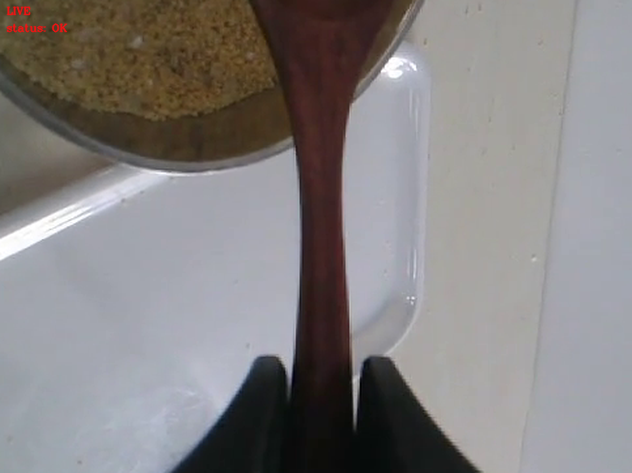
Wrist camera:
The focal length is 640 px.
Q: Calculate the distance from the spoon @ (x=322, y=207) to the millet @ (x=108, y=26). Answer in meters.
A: 0.08 m
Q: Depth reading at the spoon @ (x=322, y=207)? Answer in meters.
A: 0.11 m
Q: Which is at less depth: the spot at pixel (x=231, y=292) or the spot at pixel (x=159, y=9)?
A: the spot at pixel (x=159, y=9)
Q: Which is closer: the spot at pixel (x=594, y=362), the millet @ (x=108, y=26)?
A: the millet @ (x=108, y=26)
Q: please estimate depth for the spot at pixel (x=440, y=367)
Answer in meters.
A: 0.47 m
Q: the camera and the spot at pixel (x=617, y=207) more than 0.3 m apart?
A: yes
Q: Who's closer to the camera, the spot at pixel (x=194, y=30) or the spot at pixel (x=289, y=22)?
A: the spot at pixel (x=289, y=22)
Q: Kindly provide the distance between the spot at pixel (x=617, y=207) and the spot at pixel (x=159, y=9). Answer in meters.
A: 0.36 m
